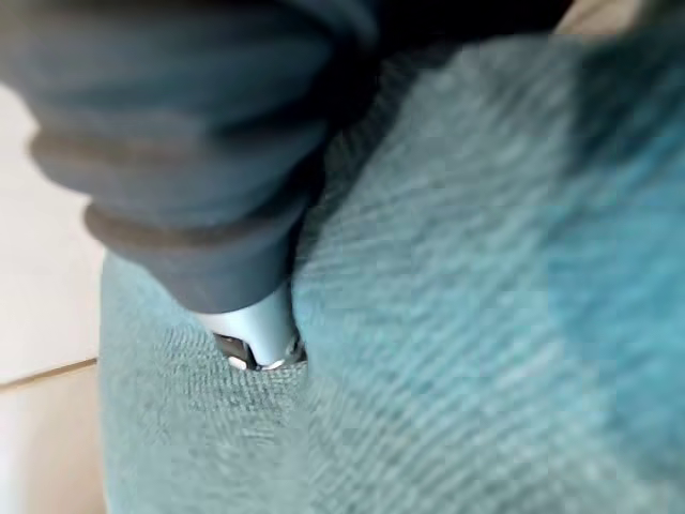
**Question:** what depth is the spot at 472,299 at
(in m) Just the number.
**Answer:** 0.061

**Question:** what depth is the spot at 181,271 at
(in m) Just the number.
**Answer:** 0.067

**Question:** what depth is the spot at 481,383 at
(in m) Just the number.
**Answer:** 0.059

**Question:** what depth is the spot at 181,278 at
(in m) Just the number.
**Answer:** 0.069

**Question:** what depth is the spot at 241,394 at
(in m) Just the number.
**Answer:** 0.095

**Question:** what depth is the spot at 426,290 at
(in m) Just the number.
**Answer:** 0.067

**Question:** Report the depth value at the spot at 208,409. (in m) Just the number.
**Answer:** 0.100

